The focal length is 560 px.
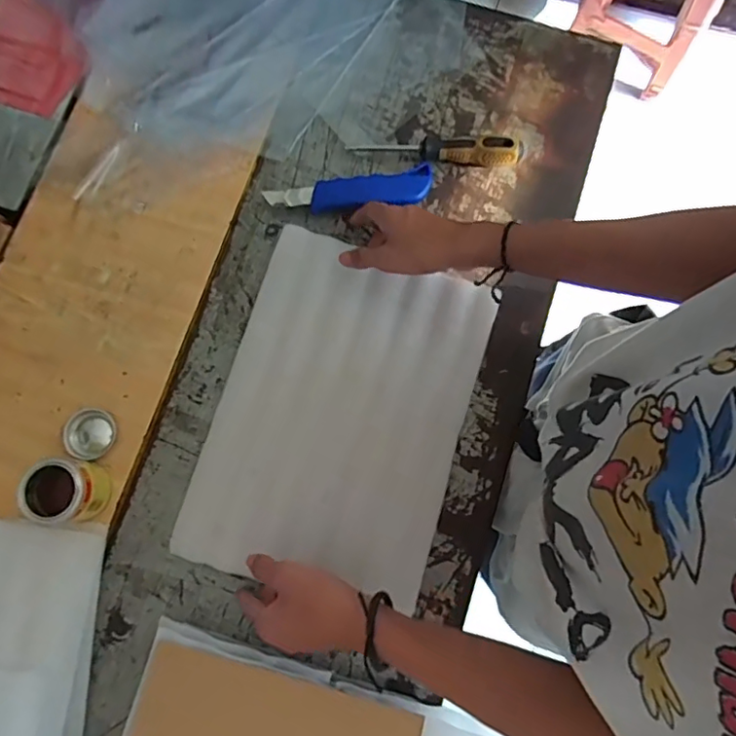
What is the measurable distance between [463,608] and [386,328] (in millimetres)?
282

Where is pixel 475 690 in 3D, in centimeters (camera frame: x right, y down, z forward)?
(7.4, 22.2, 38.8)

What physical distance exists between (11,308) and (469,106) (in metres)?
0.533

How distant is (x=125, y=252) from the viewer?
1.939 ft

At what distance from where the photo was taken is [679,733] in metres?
0.234

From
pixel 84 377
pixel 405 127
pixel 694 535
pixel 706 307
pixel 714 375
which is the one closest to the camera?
pixel 694 535

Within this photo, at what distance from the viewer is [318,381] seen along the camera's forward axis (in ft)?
1.903

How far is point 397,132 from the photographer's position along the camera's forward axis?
0.622m

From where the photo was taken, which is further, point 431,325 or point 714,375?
point 431,325

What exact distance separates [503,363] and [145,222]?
40.5 cm

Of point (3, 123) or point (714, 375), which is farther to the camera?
point (3, 123)

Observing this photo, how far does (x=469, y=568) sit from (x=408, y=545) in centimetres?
6.2

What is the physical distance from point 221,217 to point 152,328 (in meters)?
0.137

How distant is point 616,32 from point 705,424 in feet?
5.214

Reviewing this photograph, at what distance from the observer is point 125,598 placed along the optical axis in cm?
53.7

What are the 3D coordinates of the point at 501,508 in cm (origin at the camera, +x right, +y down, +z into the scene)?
(13.2, 13.8, 55.4)

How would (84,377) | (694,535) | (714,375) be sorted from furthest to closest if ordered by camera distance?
1. (84,377)
2. (714,375)
3. (694,535)

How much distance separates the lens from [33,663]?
1.640 feet

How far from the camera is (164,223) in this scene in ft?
1.962

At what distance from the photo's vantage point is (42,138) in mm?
616

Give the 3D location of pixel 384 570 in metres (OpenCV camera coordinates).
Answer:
(0.015, 0.194, 0.538)

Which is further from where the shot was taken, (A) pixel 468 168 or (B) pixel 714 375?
(A) pixel 468 168

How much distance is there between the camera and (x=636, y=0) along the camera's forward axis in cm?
164.2
